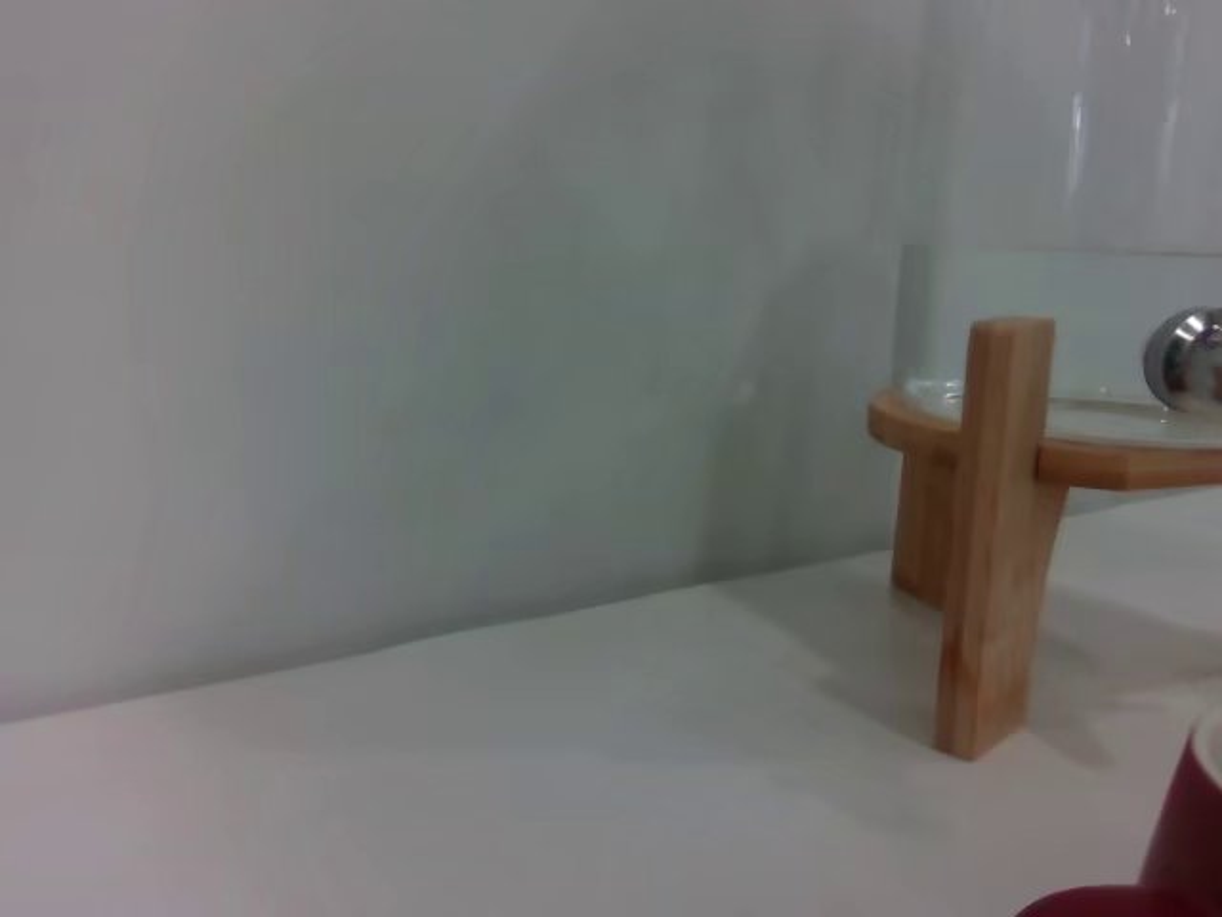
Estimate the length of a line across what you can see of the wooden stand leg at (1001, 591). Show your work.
Actual span ≈ 14.1 cm
Endpoints: (989, 748), (1024, 319)
Span in the image = √((1024 − 989)² + (748 − 319)²) = 430 px
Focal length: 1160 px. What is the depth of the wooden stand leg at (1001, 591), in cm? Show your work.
Depth = focal length × actual span ÷ span in the image = 1160 × 14.1 ÷ 430 = 38.0 cm
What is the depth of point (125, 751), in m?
0.37
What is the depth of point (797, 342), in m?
0.55
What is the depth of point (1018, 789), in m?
0.36
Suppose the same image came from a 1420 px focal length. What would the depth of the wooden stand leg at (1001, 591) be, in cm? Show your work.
Depth = focal length × actual span ÷ span in the image = 1420 × 14.1 ÷ 430 = 46.6 cm
